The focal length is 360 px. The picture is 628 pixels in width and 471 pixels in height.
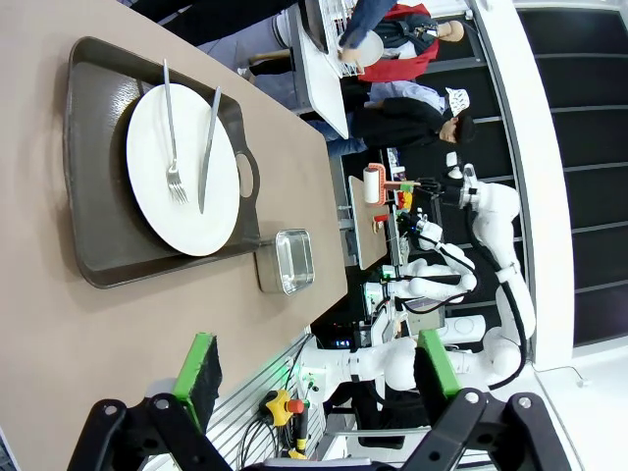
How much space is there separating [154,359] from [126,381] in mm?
55

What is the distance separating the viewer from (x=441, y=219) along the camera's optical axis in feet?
14.92

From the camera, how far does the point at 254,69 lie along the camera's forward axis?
2843mm

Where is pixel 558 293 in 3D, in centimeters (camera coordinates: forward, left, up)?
(392.1, -327.2, -70.4)

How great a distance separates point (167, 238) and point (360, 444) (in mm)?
2844

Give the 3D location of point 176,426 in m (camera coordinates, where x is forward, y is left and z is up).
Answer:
(0.103, 0.046, -0.063)

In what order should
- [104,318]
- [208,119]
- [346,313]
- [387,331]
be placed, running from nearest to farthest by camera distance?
1. [104,318]
2. [208,119]
3. [346,313]
4. [387,331]

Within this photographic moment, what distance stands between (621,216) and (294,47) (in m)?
4.89

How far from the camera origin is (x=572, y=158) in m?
3.70

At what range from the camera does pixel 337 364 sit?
1.12m

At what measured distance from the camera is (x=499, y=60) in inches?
148.85

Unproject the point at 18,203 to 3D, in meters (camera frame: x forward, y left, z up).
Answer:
(0.251, 0.277, 0.035)

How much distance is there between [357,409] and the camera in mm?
2315

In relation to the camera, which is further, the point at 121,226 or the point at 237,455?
the point at 237,455

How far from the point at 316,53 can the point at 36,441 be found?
5.086ft

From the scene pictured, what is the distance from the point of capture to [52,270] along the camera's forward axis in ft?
0.93

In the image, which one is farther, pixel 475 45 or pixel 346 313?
pixel 475 45

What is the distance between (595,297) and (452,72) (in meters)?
3.71

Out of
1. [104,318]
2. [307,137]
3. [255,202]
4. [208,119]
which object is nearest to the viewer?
[104,318]

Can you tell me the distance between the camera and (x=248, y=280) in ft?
2.14

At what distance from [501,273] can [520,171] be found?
384.0cm

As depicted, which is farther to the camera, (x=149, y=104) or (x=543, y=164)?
(x=543, y=164)

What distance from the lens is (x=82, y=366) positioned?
298 mm
